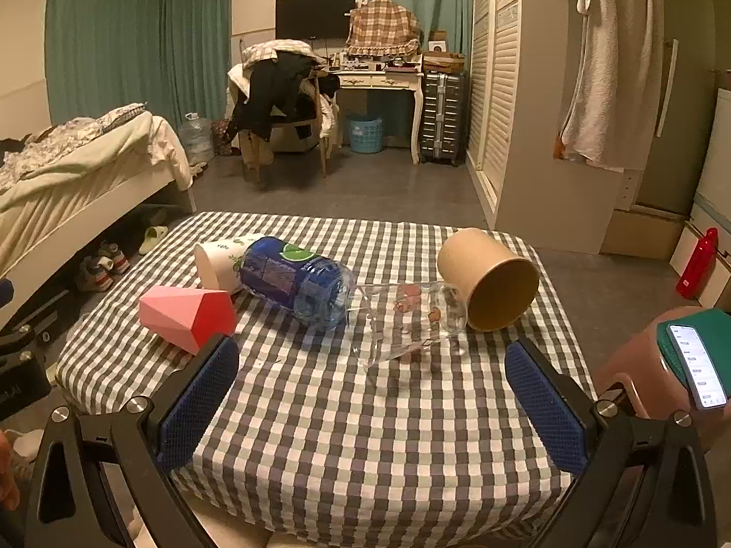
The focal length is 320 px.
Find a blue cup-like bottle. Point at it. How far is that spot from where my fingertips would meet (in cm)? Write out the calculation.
Where the fingertips would meet: pixel (376, 333), depth ≈ 12.9 cm
Blue cup-like bottle: pixel (302, 282), depth ≈ 28.0 cm
Ahead = object depth - fingertip depth = 28.0 - 12.9 = 15.1 cm
Right of the fingertips ≈ -6.5 cm
Down from the fingertips ≈ -0.3 cm
Distance = √(ahead² + right² + down²) = √(15.1² + (-6.5)² + (-0.3)²) = 16.4 cm
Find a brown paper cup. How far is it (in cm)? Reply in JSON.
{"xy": [496, 282], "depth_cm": 34.1}
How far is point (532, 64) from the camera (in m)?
0.985
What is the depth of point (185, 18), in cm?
238.8
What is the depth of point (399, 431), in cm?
21.6
